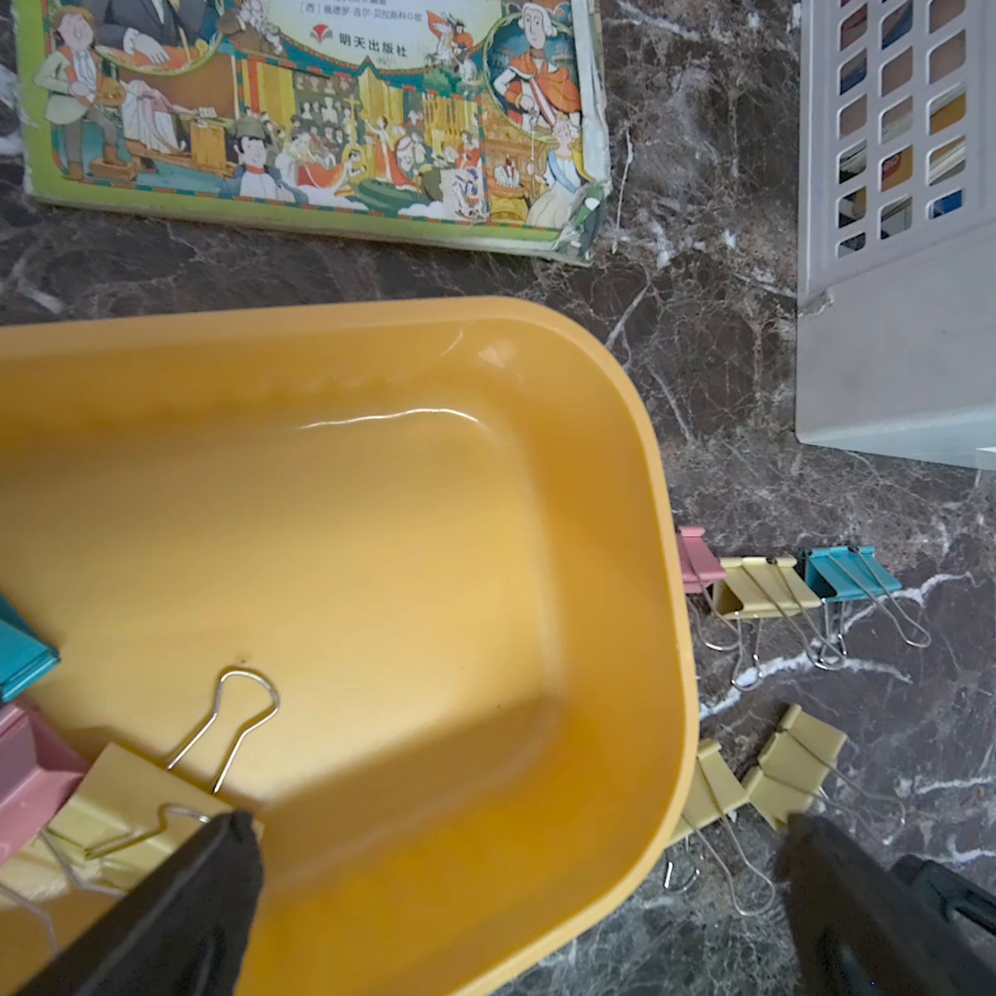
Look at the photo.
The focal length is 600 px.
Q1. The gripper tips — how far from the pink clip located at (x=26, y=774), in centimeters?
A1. Distance is 12.6cm.

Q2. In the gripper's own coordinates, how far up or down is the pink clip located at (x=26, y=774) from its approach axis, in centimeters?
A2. Go 2.9cm down.

